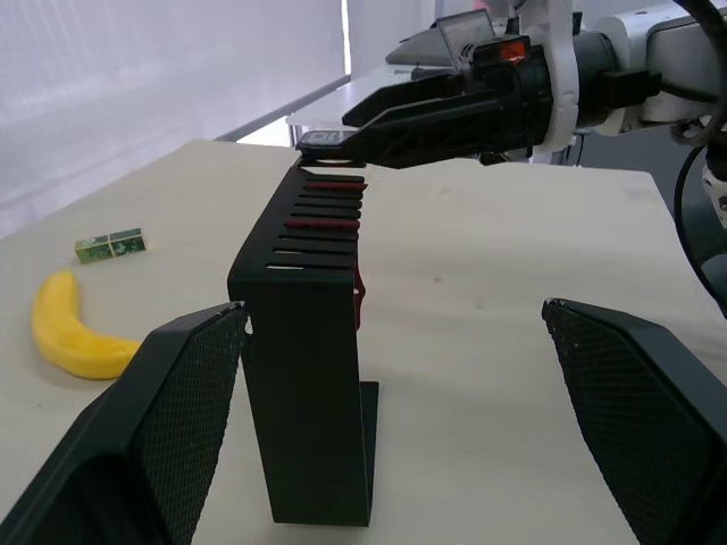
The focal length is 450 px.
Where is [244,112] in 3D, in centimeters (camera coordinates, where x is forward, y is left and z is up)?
(109.6, 29.1, 39.1)

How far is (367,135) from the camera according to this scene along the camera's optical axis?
8.83 inches

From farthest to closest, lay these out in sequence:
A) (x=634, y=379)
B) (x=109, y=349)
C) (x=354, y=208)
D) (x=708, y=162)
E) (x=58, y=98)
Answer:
(x=58, y=98)
(x=109, y=349)
(x=708, y=162)
(x=354, y=208)
(x=634, y=379)

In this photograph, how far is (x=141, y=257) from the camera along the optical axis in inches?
20.45

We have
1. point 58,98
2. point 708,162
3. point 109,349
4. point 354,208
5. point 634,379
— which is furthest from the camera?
point 58,98

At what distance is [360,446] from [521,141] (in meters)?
0.172

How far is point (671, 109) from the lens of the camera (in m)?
0.240

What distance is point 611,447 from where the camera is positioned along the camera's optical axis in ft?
0.257

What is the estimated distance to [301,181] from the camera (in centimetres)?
22.6

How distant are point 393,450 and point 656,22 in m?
0.289

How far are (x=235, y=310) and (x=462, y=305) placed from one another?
0.350 meters

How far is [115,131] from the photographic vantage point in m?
0.802

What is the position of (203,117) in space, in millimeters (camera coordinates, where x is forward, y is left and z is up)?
(978, 350, 339)

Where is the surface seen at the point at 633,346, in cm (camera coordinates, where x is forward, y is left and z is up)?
(7.1, -4.3, -1.2)

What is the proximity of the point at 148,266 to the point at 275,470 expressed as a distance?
1.190 feet

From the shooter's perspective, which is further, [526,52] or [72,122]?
[72,122]

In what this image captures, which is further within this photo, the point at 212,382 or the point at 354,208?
the point at 354,208

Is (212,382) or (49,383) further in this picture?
(49,383)

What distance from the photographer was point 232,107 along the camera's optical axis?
105.4 cm

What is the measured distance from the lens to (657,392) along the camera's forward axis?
2.58 inches

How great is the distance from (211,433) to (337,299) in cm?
9.1

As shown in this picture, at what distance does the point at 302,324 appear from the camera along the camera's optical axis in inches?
6.83

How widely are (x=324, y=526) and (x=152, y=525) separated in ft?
0.735
